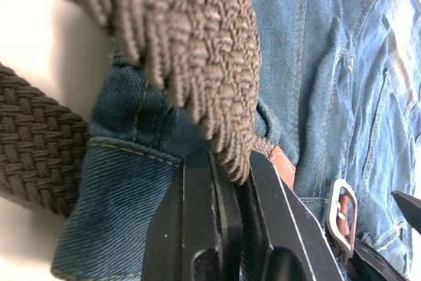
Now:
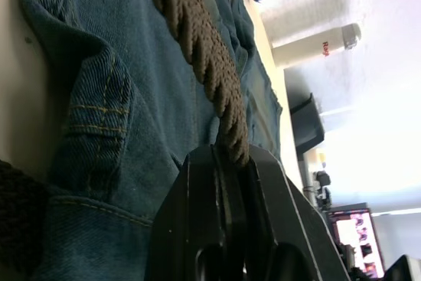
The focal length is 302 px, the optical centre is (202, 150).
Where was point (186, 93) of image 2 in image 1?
[290, 24]
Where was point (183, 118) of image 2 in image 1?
[283, 55]
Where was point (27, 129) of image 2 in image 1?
[78, 63]
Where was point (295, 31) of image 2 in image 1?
out of view
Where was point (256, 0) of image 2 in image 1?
out of view
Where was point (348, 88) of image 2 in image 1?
out of view
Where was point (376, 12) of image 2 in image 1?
out of view
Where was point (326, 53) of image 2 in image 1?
out of view
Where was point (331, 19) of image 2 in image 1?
out of view
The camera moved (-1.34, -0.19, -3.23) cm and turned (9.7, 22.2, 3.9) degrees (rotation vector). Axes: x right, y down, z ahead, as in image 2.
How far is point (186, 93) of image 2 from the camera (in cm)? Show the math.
In image 1: (290, 24)
Lens distortion: small
With the camera's turn undone = (290, 24) rotated by (-9.7, -22.2, -3.9) degrees = (163, 82)
Shift in x = 163 − 186 = -23 px
Pixels from centre = 163 − 202 = -39 px
Depth = (focal length × move right − pixels from centre × move ahead) ÷ shift = (302 × (-1.34) − (-39) × (-3.23)) ÷ (-23) = (-404.68 − 125.97) ÷ (-23) = -530.65 ÷ (-23) = 23.1 cm
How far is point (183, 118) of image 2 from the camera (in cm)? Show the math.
In image 1: (283, 55)
Lens distortion: small
With the camera's turn undone = (283, 55) rotated by (-9.7, -22.2, -3.9) degrees = (158, 110)
Shift in x = 158 − 183 = -25 px
Pixels from centre = 158 − 202 = -44 px
Depth = (focal length × move right − pixels from centre × move ahead) ÷ shift = (302 × (-1.34) − (-44) × (-3.23)) ÷ (-25) = (-404.68 − 142.12) ÷ (-25) = -546.8 ÷ (-25) = 21.9 cm
